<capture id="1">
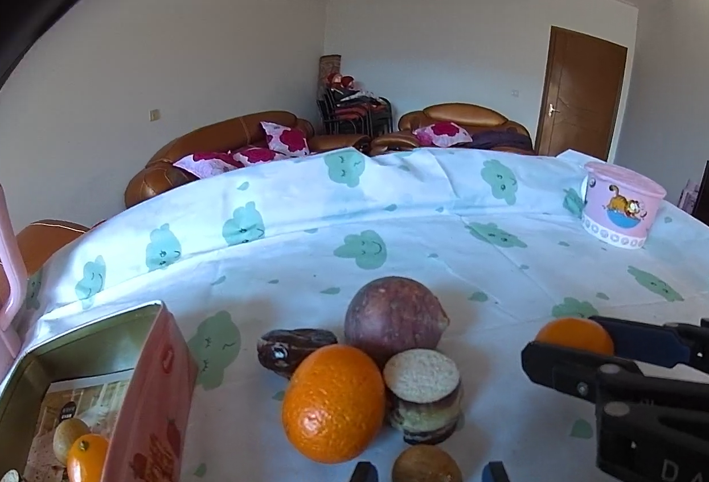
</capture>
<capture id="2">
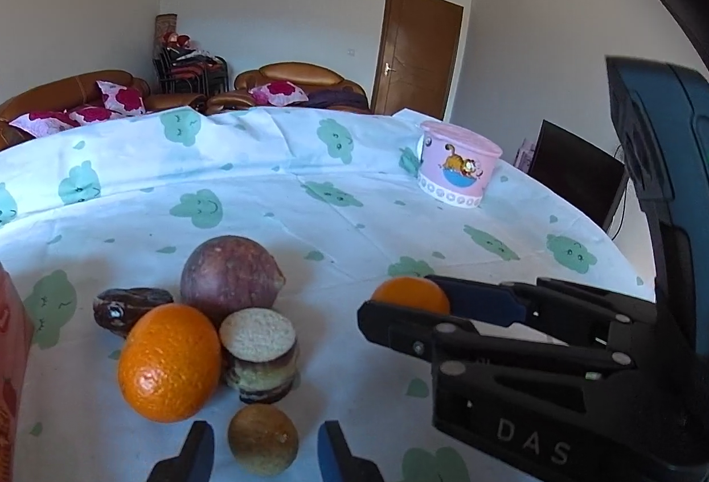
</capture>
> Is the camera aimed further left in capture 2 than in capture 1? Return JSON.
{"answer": "no"}
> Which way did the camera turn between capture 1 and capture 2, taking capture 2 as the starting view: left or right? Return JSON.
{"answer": "left"}
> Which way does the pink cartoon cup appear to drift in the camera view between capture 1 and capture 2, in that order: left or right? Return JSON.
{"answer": "left"}
